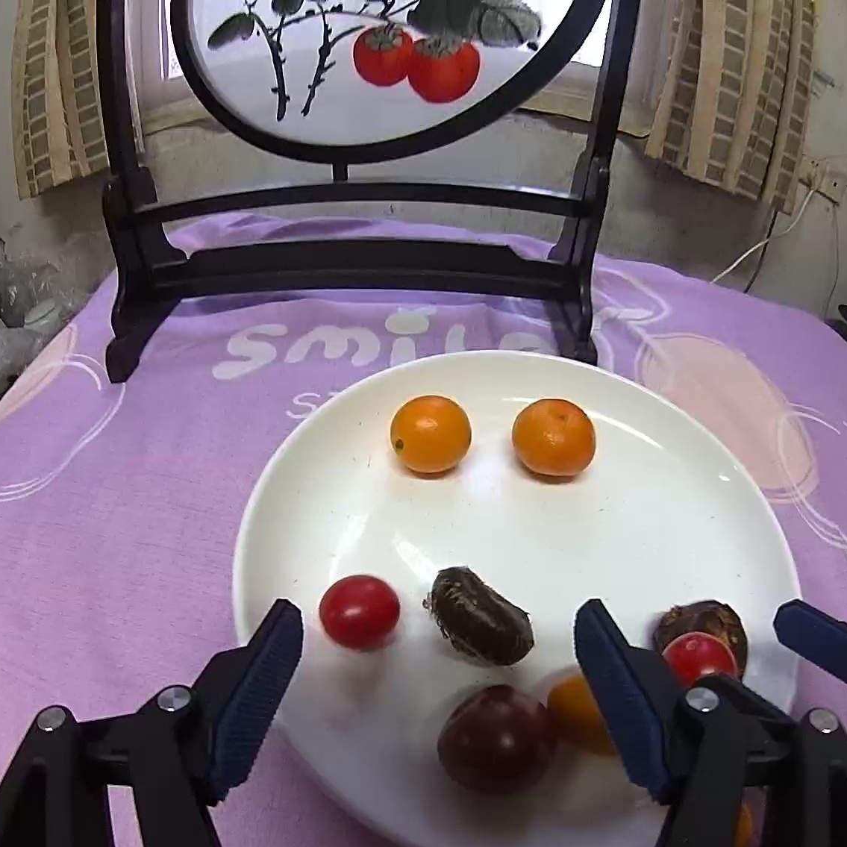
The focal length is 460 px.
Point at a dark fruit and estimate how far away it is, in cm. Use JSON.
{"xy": [480, 625], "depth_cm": 16.1}
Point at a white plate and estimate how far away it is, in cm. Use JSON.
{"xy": [310, 478], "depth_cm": 20.6}
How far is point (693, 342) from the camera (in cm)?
32.5
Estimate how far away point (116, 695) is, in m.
0.148
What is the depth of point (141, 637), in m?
0.167
